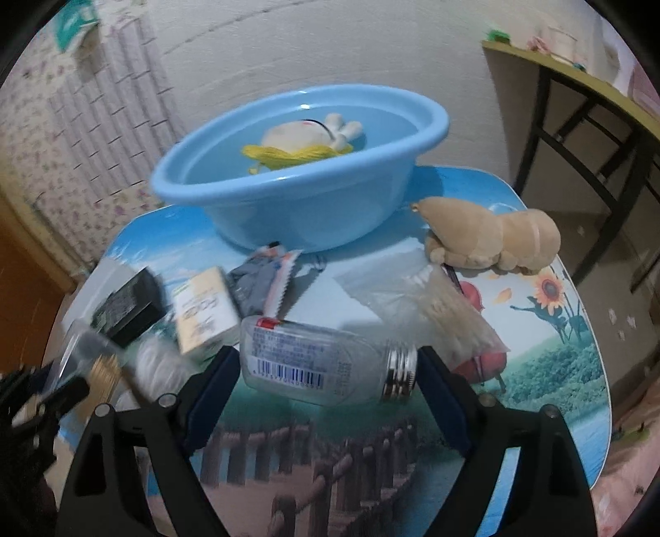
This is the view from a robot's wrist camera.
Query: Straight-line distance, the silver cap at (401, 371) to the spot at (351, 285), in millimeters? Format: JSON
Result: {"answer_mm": 91}
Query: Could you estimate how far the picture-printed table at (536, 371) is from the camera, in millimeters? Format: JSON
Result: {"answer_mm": 114}
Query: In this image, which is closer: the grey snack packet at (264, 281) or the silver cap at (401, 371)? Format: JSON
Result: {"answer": "silver cap"}
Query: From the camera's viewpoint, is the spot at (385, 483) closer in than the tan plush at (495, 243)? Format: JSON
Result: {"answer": true}
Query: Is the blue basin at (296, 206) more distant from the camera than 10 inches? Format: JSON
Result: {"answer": false}
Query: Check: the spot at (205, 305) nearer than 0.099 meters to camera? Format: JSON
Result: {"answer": false}
